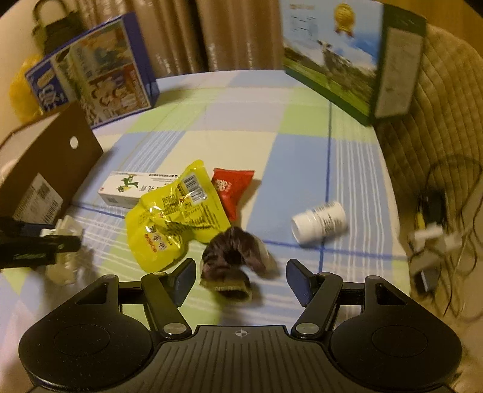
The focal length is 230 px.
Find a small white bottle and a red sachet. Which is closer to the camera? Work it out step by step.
Small white bottle: at (317, 223), depth ≈ 18.7 cm
Red sachet: at (230, 184), depth ≈ 22.9 cm
Compare the depths: 18.7 < 22.9
Closer to the camera: small white bottle
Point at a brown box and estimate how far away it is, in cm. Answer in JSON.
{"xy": [56, 149], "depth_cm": 24.4}
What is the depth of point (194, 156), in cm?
30.3
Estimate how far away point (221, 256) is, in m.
0.173
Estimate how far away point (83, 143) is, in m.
0.299
